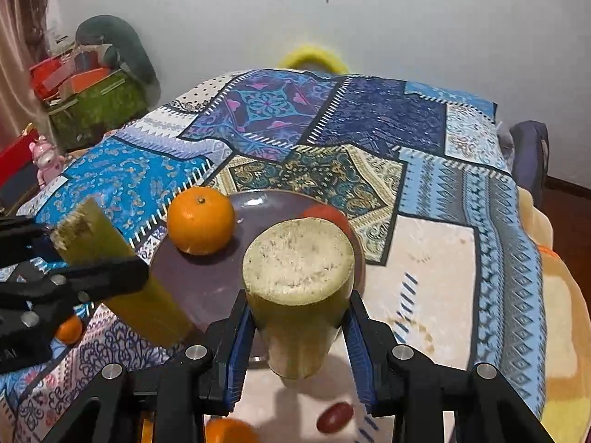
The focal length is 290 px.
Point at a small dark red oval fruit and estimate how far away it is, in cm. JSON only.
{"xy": [339, 414], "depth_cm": 16.0}
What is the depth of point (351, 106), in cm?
46.0
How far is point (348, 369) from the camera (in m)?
0.191
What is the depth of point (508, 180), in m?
0.323
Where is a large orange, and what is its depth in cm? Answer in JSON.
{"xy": [200, 218], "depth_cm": 23.7}
